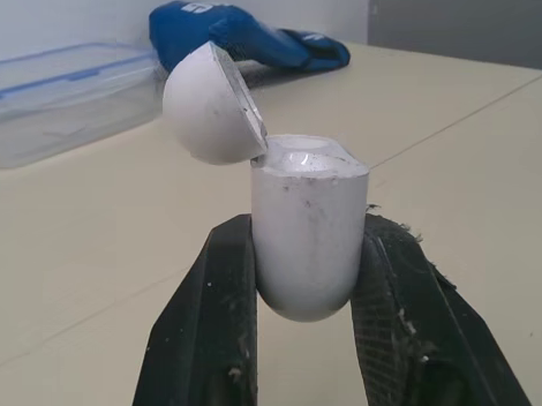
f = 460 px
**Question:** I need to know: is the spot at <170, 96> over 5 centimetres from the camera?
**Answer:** yes

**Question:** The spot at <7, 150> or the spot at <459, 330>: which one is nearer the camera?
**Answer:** the spot at <459, 330>

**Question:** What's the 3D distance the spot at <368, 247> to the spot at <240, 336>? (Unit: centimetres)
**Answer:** 2.8 centimetres

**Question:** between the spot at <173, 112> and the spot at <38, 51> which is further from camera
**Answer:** the spot at <38, 51>

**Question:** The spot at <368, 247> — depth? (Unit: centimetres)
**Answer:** 7.8 centimetres

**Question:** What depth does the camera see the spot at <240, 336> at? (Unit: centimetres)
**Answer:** 6.2 centimetres

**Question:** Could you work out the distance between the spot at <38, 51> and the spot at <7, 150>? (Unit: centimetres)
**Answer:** 20.3 centimetres

